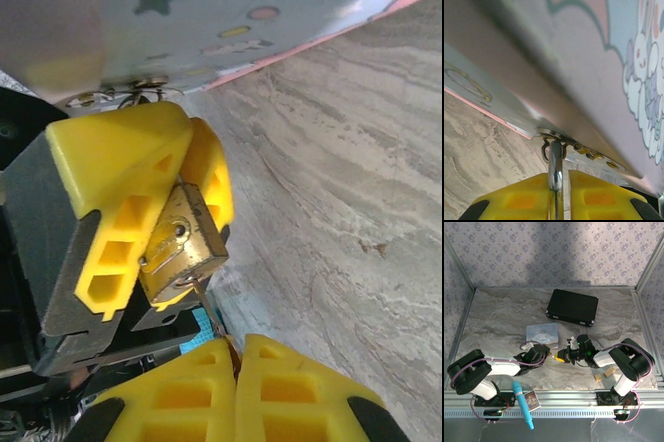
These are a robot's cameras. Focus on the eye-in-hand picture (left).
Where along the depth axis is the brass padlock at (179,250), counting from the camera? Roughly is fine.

About 10 cm.

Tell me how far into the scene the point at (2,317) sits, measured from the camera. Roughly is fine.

It's roughly 12 cm from the lens.

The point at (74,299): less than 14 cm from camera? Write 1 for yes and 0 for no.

1

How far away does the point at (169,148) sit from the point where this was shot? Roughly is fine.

Its depth is about 10 cm.

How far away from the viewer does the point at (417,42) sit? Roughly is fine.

8 cm from the camera.

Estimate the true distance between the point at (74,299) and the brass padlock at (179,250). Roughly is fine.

The distance is about 3 cm.

